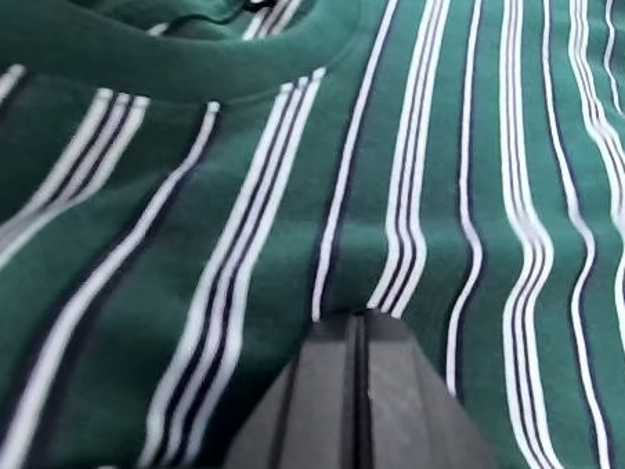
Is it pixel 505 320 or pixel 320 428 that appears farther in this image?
pixel 505 320

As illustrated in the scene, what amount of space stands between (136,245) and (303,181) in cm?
4.1

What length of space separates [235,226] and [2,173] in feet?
0.158

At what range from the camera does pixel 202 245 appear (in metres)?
0.089

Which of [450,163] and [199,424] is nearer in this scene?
[199,424]

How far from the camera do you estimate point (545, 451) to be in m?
0.088

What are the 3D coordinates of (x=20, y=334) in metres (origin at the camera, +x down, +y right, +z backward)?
(0.018, -0.052, -0.074)

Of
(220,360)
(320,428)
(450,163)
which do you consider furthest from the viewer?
(450,163)

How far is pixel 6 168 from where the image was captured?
0.295 feet

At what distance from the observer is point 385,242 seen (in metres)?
0.101

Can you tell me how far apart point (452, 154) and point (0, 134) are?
0.125 meters

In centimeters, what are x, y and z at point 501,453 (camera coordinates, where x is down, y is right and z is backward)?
(4.7, 4.1, -8.5)

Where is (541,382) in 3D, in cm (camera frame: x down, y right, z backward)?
(3.5, 5.5, -9.6)

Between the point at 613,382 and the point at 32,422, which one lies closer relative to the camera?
the point at 32,422

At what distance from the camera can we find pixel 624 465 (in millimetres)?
92

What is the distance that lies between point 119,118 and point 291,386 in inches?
2.78

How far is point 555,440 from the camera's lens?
0.089 metres

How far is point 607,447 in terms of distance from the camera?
3.59 inches

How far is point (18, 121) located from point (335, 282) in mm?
75

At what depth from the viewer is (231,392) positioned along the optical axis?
79 mm

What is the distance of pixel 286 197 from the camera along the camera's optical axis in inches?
3.95

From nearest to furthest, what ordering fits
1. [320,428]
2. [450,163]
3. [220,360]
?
[320,428] → [220,360] → [450,163]

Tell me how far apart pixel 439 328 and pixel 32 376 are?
82mm
